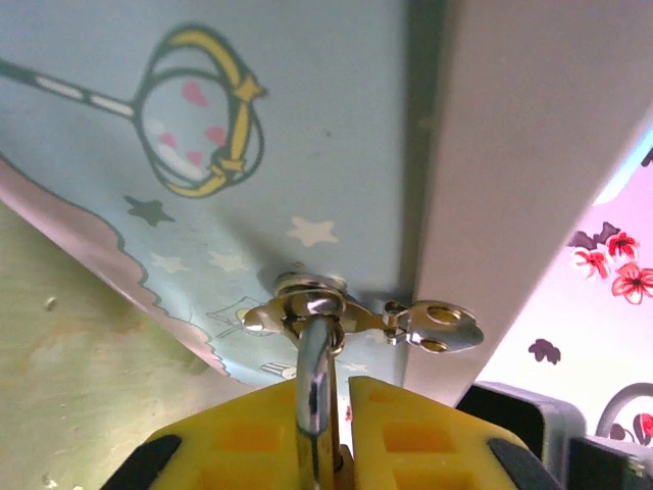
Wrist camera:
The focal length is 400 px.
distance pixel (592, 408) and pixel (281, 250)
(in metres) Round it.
approx 0.64 m

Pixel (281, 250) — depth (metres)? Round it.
Close to 0.07 m.

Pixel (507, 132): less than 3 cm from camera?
no

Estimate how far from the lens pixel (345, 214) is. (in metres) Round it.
Its depth is about 0.06 m.

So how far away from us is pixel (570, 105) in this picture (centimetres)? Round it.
About 4 cm.

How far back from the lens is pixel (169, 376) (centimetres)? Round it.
I'd say 12 cm.

